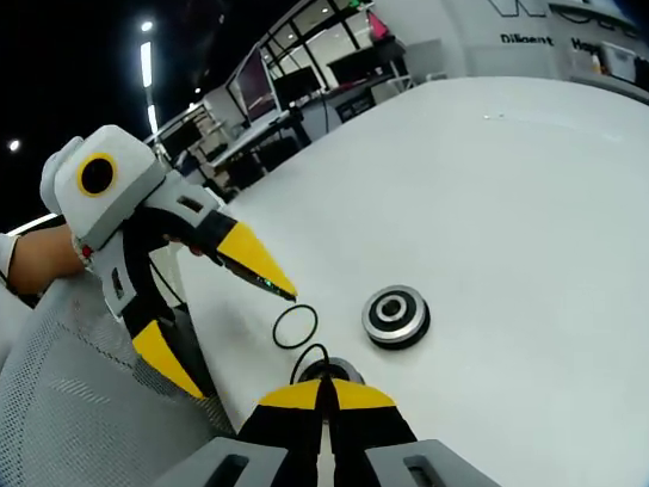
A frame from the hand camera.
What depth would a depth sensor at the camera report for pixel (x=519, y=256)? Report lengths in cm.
15.1 cm
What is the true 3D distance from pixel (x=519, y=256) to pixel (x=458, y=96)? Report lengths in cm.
63.0 cm
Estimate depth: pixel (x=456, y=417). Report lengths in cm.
9.8 cm
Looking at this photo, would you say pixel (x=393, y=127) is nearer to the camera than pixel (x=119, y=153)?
No
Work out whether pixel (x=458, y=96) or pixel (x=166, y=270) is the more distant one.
Pixel (x=166, y=270)
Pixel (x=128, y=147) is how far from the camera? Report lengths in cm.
11.1 cm
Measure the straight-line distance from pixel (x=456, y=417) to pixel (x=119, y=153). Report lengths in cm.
24.5 cm
